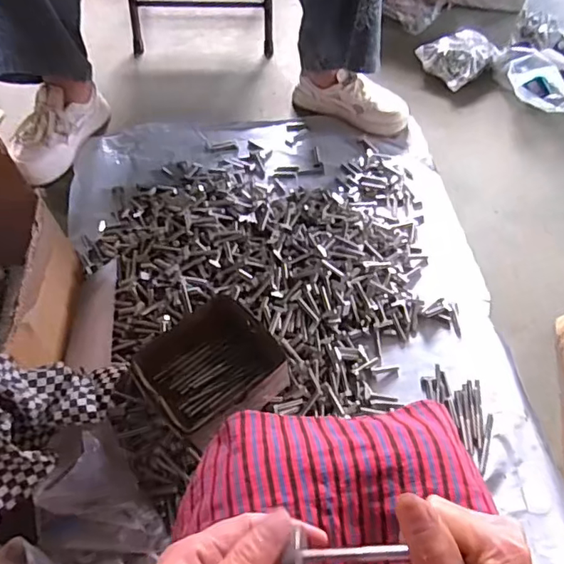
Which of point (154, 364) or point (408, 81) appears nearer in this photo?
point (154, 364)

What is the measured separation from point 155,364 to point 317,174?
55.4cm

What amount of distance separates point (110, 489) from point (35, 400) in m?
0.13

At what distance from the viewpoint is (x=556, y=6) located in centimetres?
124.5

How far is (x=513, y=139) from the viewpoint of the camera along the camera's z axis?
1.12 meters

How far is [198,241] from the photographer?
0.86m

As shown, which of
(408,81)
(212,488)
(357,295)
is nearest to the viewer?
(212,488)

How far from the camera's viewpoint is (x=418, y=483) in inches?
14.34

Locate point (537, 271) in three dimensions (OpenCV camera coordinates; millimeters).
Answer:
(463, -18, 924)

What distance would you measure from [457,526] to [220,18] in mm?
1426

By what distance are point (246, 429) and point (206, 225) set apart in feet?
1.75

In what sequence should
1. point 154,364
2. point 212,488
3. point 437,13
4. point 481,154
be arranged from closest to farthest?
point 212,488
point 154,364
point 481,154
point 437,13

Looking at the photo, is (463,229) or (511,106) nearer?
(463,229)

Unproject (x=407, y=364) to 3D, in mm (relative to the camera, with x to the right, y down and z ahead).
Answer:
(202, 133, 825)

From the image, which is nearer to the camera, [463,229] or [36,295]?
[36,295]

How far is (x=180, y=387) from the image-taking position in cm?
68.8

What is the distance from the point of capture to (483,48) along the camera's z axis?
4.107 feet

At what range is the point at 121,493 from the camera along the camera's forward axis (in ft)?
2.07

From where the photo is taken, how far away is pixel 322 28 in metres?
0.94

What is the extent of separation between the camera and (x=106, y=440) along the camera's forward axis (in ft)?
2.04

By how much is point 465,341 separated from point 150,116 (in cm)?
81.7

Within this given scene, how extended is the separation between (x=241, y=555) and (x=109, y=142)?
3.361 ft

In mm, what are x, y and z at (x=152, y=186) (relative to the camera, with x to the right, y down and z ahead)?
(-247, -182, 1042)
